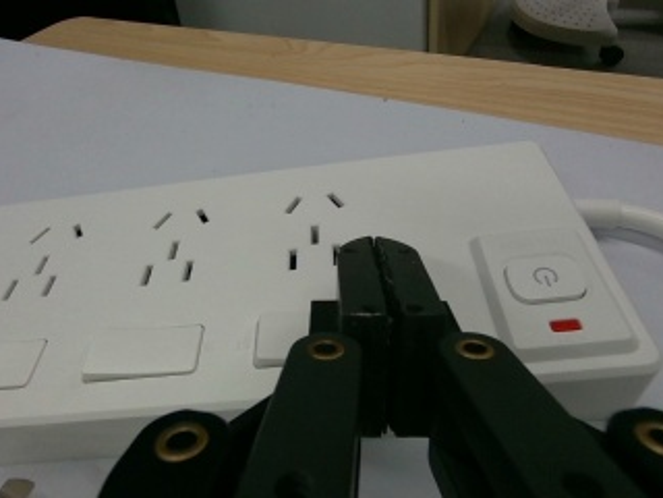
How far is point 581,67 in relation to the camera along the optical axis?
4.617 ft

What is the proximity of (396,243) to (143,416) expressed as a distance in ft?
0.231

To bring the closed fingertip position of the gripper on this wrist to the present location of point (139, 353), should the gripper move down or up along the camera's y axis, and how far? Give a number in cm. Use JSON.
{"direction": "down", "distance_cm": 2.0}

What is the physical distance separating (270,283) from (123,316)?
0.041 metres

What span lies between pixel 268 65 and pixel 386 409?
0.301 meters

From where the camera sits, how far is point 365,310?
0.077 m

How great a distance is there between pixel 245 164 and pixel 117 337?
10.9 cm

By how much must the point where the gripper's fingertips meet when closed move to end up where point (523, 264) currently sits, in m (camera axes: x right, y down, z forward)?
(0.039, -0.002, 0.002)

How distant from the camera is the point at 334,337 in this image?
7.2cm

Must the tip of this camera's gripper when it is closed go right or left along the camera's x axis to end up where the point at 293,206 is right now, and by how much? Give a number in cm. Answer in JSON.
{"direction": "left", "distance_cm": 2.2}

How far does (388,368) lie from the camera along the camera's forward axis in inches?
3.06

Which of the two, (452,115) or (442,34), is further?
(442,34)

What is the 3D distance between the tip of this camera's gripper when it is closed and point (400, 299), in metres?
0.035

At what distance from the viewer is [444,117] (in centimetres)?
21.1

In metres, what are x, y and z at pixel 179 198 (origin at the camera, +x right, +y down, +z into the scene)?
(-0.052, -0.018, 0.156)

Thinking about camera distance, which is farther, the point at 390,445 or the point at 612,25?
the point at 612,25

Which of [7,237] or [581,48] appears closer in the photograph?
[7,237]

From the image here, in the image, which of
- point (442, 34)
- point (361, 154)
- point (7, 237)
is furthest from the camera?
point (442, 34)

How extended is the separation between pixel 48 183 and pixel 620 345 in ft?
0.794

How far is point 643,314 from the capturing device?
0.129 metres

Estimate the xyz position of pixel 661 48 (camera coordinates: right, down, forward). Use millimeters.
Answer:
(1057, -640, 1421)

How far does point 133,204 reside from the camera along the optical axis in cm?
15.7

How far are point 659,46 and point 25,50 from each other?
176.6 centimetres

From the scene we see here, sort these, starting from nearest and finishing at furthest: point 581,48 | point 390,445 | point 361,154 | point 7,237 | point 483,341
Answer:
point 483,341 < point 390,445 < point 7,237 < point 361,154 < point 581,48

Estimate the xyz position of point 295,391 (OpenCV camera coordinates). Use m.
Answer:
(-0.005, 0.019, 0.062)

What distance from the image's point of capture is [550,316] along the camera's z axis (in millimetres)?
104

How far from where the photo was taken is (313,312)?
89 mm
